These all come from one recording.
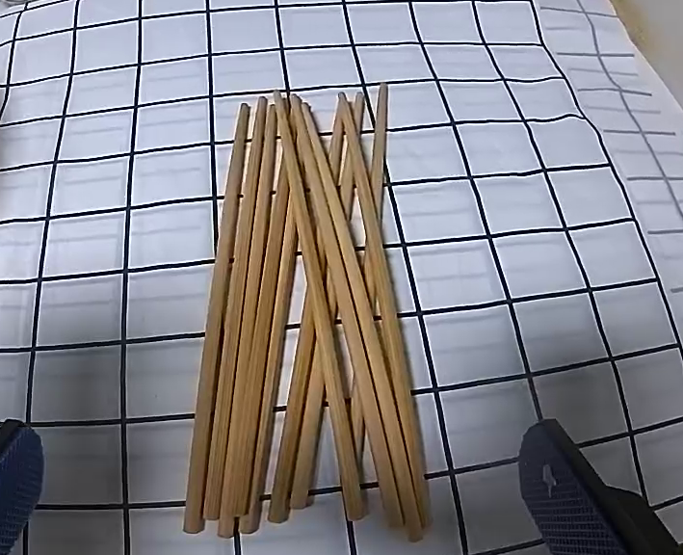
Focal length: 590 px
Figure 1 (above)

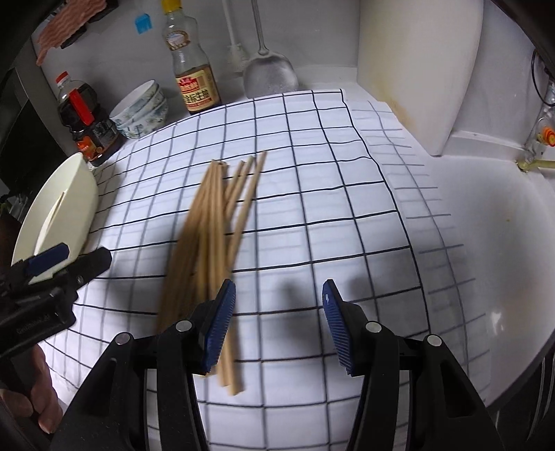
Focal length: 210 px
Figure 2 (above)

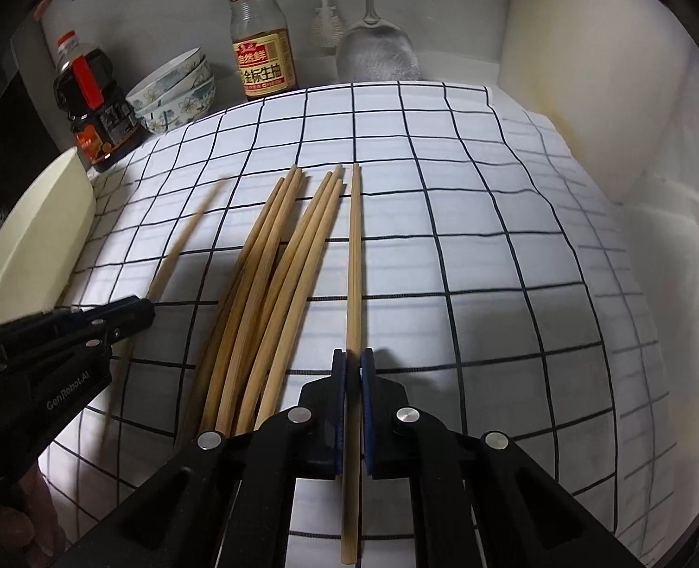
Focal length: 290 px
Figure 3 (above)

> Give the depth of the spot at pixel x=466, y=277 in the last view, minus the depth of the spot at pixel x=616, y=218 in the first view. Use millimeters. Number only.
-171
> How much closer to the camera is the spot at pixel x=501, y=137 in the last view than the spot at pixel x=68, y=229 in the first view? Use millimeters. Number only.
78
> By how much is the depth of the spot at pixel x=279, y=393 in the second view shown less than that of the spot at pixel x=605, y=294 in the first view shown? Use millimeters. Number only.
166
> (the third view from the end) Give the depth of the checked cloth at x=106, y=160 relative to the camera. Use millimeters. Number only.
317
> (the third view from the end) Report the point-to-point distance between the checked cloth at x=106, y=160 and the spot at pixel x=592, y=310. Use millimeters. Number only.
279
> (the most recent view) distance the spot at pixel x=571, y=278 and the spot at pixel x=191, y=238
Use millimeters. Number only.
255
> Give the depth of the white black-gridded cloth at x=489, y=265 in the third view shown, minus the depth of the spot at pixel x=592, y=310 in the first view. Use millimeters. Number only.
-142
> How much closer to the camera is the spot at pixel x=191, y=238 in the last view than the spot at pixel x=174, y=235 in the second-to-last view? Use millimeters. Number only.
31
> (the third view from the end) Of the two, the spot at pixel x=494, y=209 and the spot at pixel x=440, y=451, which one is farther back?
spot at pixel x=494, y=209
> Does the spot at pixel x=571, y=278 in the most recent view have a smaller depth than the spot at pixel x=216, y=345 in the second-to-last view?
no
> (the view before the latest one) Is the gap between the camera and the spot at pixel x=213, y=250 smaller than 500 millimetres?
yes
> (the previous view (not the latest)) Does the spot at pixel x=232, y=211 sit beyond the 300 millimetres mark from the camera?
no
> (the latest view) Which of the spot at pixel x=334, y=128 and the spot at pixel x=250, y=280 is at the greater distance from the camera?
spot at pixel x=334, y=128
